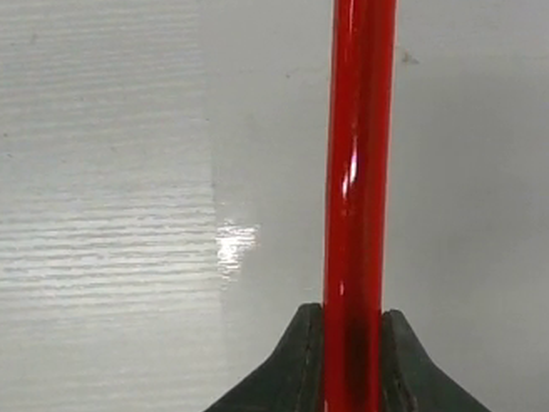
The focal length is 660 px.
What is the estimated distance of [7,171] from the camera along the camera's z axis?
24.6 centimetres

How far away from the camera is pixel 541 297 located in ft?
0.789

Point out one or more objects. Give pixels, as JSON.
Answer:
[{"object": "red cable", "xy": [360, 86]}]

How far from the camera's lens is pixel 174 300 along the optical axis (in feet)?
0.803

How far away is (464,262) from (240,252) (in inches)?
3.31

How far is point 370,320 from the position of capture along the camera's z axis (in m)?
0.129

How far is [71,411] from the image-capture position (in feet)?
0.808

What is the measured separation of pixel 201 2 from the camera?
0.244 m

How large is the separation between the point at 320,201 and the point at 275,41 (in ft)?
0.198

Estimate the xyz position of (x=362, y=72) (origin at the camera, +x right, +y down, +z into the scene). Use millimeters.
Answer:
(16, -25, 122)

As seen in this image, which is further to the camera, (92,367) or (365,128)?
(92,367)

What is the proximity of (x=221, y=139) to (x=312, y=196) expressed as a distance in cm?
3.9

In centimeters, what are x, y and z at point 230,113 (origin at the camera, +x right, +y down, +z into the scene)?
(-1.5, -3.3, 24.4)

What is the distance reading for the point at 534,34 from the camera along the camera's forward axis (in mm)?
240

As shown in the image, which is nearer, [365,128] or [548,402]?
[365,128]

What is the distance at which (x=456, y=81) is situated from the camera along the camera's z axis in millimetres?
241

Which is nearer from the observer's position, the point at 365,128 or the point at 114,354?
the point at 365,128

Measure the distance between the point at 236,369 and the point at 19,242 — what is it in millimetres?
90
